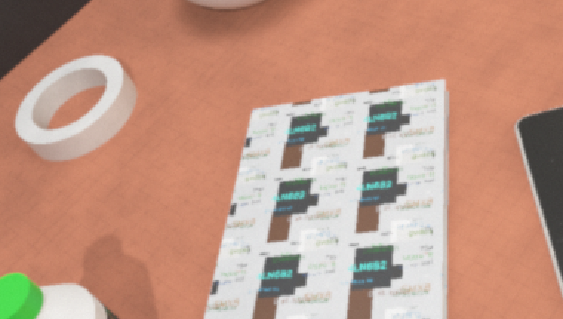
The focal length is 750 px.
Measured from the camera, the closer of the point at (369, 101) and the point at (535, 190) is the point at (535, 190).
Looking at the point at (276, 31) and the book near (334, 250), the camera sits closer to the book near (334, 250).
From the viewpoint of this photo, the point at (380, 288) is 0.465 m away.
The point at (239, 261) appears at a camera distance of 0.521 m.
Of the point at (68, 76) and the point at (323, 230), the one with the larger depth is the point at (68, 76).
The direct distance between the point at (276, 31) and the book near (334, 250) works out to 0.270 m.
